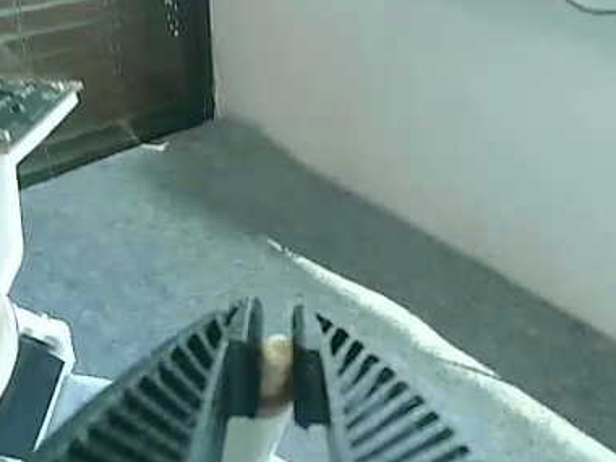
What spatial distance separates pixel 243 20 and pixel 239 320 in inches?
25.29

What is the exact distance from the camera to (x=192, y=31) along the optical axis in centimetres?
76.3

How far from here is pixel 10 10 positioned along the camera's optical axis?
66.1 centimetres

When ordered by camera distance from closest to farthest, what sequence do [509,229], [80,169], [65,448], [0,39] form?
[65,448], [509,229], [0,39], [80,169]

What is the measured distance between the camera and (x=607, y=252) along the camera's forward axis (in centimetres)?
52.1

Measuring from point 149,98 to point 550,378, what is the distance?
0.507 metres

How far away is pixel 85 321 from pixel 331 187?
26.4cm

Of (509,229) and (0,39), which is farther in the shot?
(0,39)

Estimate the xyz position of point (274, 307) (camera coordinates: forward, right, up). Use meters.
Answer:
(0.569, -0.026, -0.059)

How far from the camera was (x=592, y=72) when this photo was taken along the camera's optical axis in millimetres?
469

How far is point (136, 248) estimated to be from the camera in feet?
2.067

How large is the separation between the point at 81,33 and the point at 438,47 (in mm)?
363

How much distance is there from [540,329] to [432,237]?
13.1 cm

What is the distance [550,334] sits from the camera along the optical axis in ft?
1.794

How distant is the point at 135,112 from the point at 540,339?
0.485m

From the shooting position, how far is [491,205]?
22.96 inches

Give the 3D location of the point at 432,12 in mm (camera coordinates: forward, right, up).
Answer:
(544, 94, 166)

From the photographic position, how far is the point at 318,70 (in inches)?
26.51

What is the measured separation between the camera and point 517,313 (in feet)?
1.853

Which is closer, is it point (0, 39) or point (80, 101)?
point (0, 39)

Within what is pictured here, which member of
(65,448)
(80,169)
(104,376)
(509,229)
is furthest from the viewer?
(80,169)

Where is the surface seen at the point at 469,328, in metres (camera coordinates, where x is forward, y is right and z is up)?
(0.553, 0.121, -0.073)
